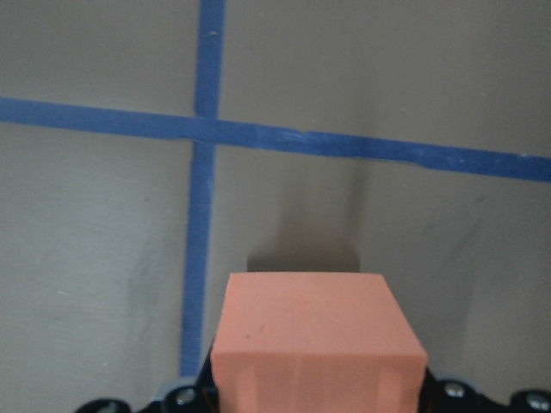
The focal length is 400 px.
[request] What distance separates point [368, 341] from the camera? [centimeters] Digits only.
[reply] 11.6
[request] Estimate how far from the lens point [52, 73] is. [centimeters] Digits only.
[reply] 16.3
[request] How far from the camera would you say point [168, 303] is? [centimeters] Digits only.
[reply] 18.2
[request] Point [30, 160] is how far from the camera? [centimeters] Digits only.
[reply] 17.1
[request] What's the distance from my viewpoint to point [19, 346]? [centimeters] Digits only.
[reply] 19.0
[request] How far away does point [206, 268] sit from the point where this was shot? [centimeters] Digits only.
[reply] 17.8
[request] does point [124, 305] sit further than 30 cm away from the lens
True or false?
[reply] False.
